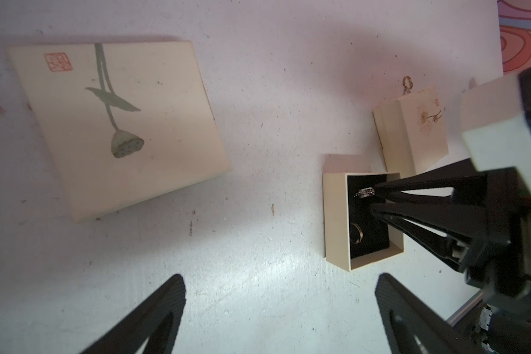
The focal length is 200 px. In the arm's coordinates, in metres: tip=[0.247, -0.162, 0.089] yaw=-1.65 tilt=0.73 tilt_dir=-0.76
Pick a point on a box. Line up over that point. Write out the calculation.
Box: pixel (409, 118)
Spot straight below the gripper: (233, 247)
Offset right in the image ≈ 0.185 m
Offset up in the image ≈ 0.117 m
Image right, in the arm's axes = (cos(yaw), sin(yaw)) = (cos(-1.65), sin(-1.65)) = (-0.079, -0.997)
Image up, in the arm's axes = (-sin(yaw), cos(yaw)) = (0.997, -0.079)
Move = offset right × image right + offset up × image up = 0.185 × (-0.079, -0.997) + 0.117 × (0.997, -0.079) = (0.102, -0.194) m
Goal = tip + move = (0.247, -0.162) + (0.102, -0.194) = (0.349, -0.356) m
Distance to move = √(0.102² + (-0.194)²) = 0.219 m
Lined up before moving (within 0.02 m)? 0.219 ≥ 0.02, so no
